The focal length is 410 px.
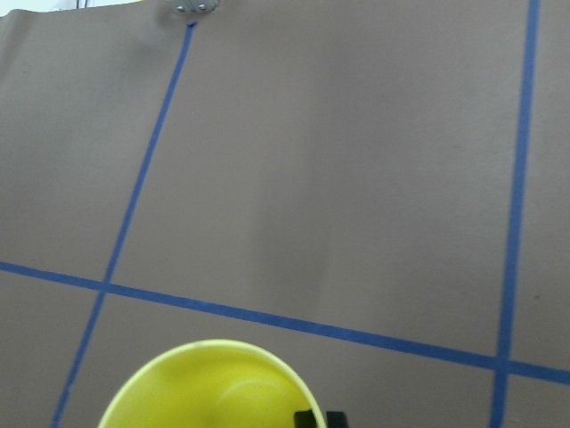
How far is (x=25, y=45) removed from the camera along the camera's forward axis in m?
0.634

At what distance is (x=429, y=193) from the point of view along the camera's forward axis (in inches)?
15.44

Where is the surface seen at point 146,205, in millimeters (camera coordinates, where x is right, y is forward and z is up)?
(-157, 472, 9)

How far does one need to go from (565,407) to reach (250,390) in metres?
0.251

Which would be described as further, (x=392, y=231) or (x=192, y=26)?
(x=192, y=26)

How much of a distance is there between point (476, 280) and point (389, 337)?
8.9 centimetres

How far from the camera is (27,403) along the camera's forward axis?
422 mm

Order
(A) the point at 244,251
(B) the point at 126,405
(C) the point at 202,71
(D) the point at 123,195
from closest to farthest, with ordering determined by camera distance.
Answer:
(B) the point at 126,405 → (A) the point at 244,251 → (D) the point at 123,195 → (C) the point at 202,71

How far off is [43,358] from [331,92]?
423mm

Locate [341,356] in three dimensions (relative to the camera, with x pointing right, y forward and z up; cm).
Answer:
(5.1, 36.1, -12.5)

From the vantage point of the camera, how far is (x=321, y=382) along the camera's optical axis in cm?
35.8

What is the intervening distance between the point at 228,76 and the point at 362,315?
1.063ft

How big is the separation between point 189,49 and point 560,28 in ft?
1.389

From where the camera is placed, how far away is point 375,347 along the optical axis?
0.357 meters

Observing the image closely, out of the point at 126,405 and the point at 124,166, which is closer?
the point at 126,405

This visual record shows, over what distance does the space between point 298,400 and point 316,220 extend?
0.229 meters

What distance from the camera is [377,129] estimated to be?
1.410 ft

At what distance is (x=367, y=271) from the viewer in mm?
381

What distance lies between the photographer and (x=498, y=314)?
34.1 cm

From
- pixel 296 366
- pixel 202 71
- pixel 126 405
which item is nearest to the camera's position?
pixel 126 405

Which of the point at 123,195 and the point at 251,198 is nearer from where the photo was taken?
the point at 251,198

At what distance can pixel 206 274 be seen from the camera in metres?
0.422

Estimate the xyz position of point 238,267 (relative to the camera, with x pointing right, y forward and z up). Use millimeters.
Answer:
(-46, 416, -55)
